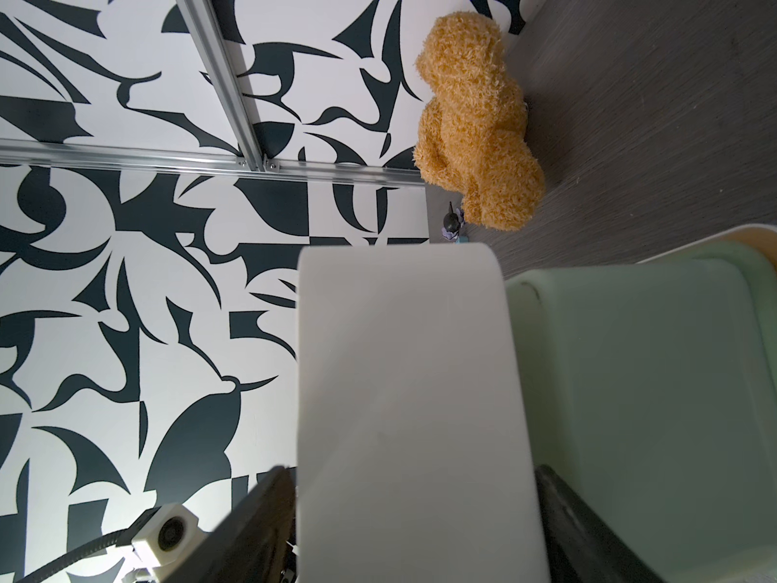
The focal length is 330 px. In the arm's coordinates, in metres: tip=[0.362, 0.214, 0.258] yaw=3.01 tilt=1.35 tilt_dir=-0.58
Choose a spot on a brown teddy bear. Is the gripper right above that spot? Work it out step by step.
Brown teddy bear: at (472, 156)
Spot straight below the gripper: (558, 460)
Error right in the picture ≈ -0.298 m
Error up in the picture ≈ 0.206 m
Picture right, in the arm's axes = (cos(yaw), sin(yaw)) = (cos(3.01), sin(3.01)) = (-0.991, 0.131)
Picture up, in the arm's axes = (-sin(yaw), cos(yaw)) = (-0.131, -0.991)
Move = error right × picture right + error up × picture up = -0.298 × (-0.991, 0.131) + 0.206 × (-0.131, -0.991) = (0.268, -0.243) m
New position = tip + move = (0.362, 0.214) + (0.268, -0.243) = (0.630, -0.029) m
Length of the move = √(0.268² + (-0.243)²) = 0.362 m
Lined up (within 0.02 m)? 0.362 ≥ 0.02, so no
